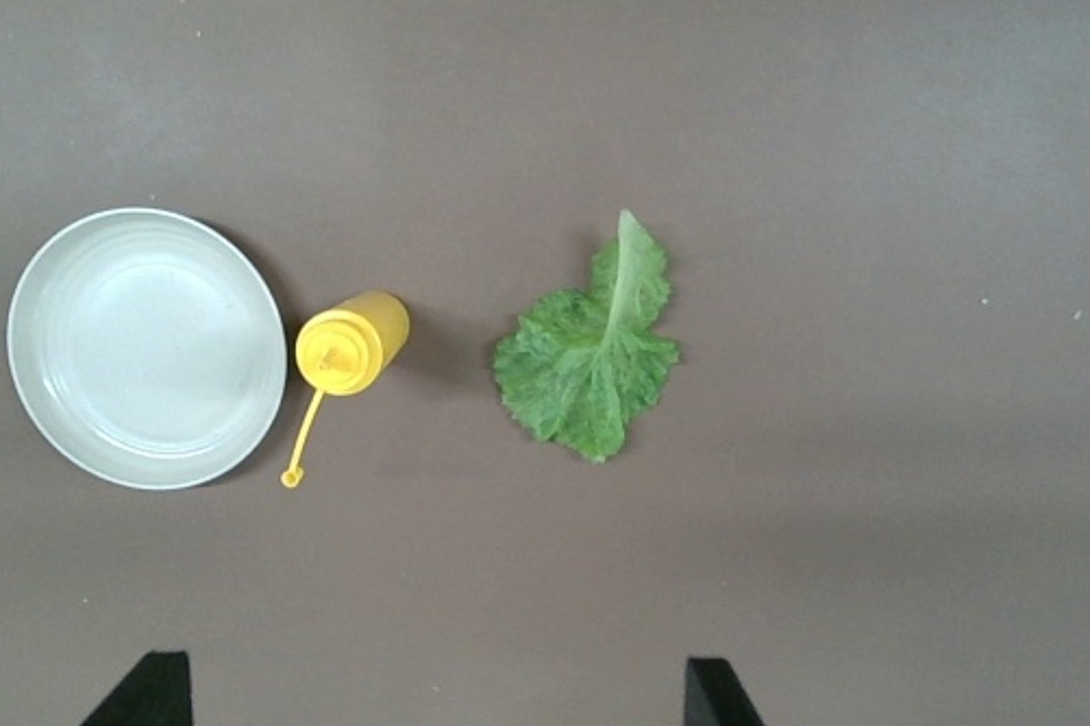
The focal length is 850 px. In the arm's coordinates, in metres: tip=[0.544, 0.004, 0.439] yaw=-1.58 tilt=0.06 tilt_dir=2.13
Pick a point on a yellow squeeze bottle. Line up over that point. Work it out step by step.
Yellow squeeze bottle: at (349, 344)
Going straight down, the gripper lands at: (509, 365)
Error right in the image ≈ -0.080 m
Error up in the image ≈ 0.032 m
Image right, in the arm's axes = (cos(yaw), sin(yaw)) = (cos(-1.58), sin(-1.58)) = (-0.009, -1.000)
Image up, in the arm's axes = (-sin(yaw), cos(yaw)) = (1.000, -0.009)
Move = error right * image right + error up * image up = -0.080 * (-0.009, -1.000) + 0.032 * (1.000, -0.009) = (0.033, 0.080) m
Goal = tip + move = (0.544, 0.004) + (0.033, 0.080) = (0.577, 0.084) m
Distance to move = sqrt(0.033^2 + 0.080^2) = 0.087 m
Lined up before moving (within 0.02 m)? 0.087 >= 0.02, so no
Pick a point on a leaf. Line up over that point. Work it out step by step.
Leaf: at (579, 368)
Going straight down, the gripper lands at: (509, 365)
Error right in the image ≈ 0.048 m
Error up in the image ≈ -0.001 m
Image right, in the arm's axes = (cos(yaw), sin(yaw)) = (cos(-1.58), sin(-1.58)) = (-0.009, -1.000)
Image up, in the arm's axes = (-sin(yaw), cos(yaw)) = (1.000, -0.009)
Move = error right * image right + error up * image up = 0.048 * (-0.009, -1.000) + (-0.001) * (1.000, -0.009) = (-0.001, -0.048) m
Goal = tip + move = (0.544, 0.004) + (-0.001, -0.048) = (0.543, -0.044) m
Distance to move = sqrt((-0.001)^2 + (-0.048)^2) = 0.048 m
Lined up before moving (within 0.02 m)? 0.048 >= 0.02, so no
